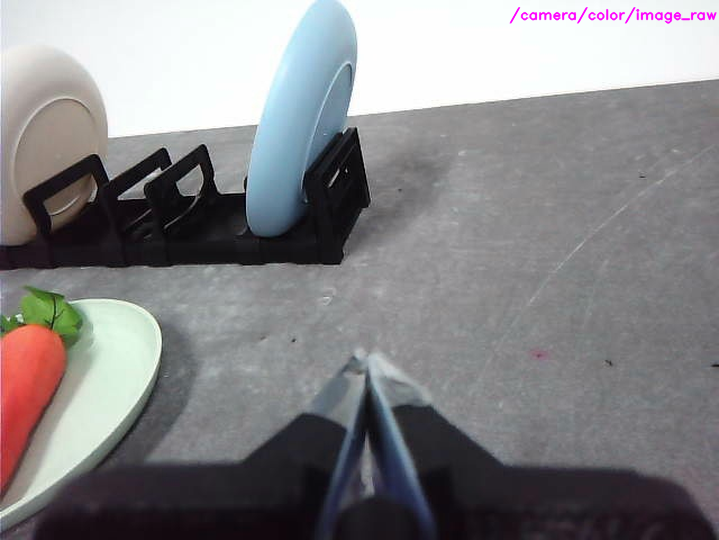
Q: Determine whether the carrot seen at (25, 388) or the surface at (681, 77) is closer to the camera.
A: carrot seen at (25, 388)
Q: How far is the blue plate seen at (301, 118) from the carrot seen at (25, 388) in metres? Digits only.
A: 0.237
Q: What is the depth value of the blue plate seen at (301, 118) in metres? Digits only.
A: 0.343
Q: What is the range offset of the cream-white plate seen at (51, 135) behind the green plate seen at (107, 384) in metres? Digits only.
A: 0.135
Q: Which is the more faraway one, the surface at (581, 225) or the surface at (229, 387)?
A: surface at (581, 225)
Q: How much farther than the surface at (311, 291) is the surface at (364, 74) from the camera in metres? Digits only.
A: 0.349
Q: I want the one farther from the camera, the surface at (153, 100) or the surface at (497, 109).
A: surface at (153, 100)
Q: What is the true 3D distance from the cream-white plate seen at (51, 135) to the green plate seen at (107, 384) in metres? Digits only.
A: 0.270
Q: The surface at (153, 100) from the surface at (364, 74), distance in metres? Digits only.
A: 0.364
